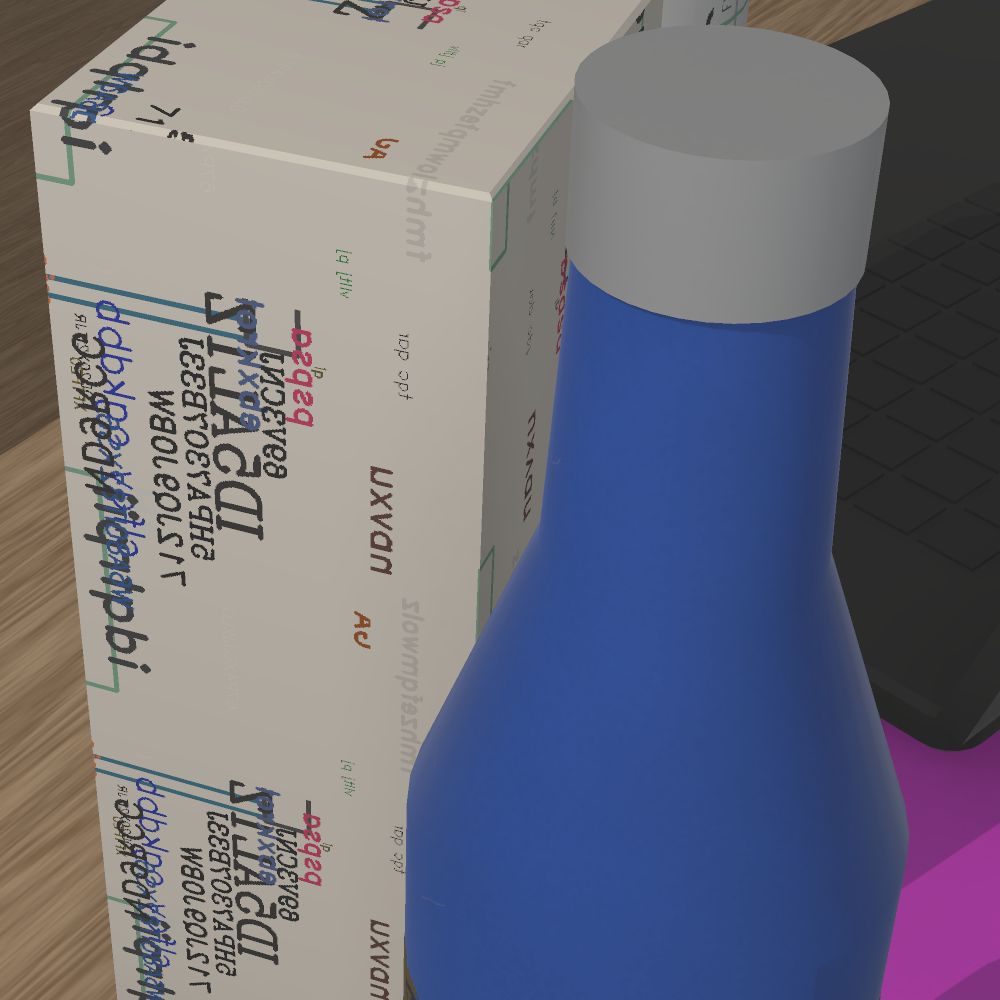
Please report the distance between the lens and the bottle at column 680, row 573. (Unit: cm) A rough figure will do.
22 cm

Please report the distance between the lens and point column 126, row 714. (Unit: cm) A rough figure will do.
34 cm

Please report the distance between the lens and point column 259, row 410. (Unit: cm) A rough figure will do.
30 cm

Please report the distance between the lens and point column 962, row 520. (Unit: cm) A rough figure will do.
53 cm

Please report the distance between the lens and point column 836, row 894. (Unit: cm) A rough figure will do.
24 cm

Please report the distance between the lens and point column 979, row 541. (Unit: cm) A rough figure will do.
52 cm

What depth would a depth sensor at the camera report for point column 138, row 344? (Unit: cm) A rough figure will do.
30 cm

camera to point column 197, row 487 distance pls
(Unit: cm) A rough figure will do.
31 cm

